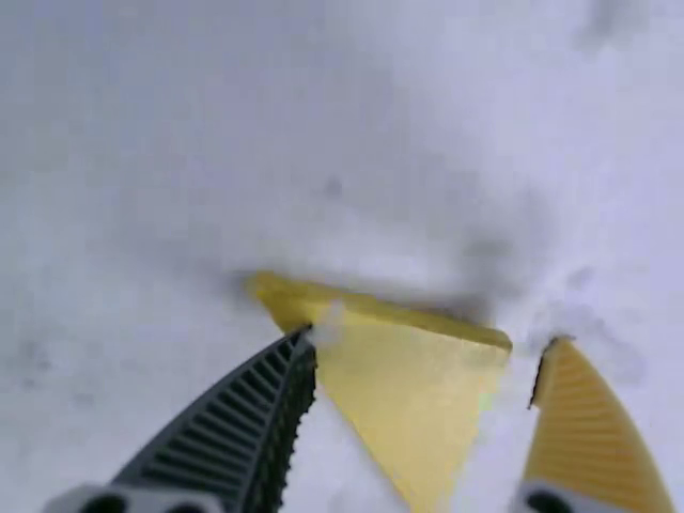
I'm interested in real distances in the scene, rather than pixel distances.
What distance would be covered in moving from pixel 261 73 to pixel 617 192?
9.0cm

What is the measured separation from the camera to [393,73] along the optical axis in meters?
0.11

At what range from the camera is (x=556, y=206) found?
0.399 feet

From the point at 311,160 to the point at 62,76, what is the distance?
0.183ft

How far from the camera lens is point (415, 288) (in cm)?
13.0

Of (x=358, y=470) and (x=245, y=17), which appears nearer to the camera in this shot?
(x=245, y=17)

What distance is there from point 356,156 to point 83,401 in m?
0.10

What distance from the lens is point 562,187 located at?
0.393 feet

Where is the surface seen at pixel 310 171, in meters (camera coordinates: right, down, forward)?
(-0.005, -0.019, 0.115)

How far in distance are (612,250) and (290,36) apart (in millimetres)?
97

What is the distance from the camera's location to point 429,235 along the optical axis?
124 millimetres

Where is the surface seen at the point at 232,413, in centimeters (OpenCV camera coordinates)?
(-1.9, 3.1, 9.4)

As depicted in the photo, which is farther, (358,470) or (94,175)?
(358,470)

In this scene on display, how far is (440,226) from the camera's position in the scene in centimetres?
12.3

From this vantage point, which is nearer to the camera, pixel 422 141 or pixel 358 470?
pixel 422 141

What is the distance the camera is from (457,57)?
10.6cm

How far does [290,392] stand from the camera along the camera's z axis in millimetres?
105

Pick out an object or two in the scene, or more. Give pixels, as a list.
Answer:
- yellow triangle (412, 394)
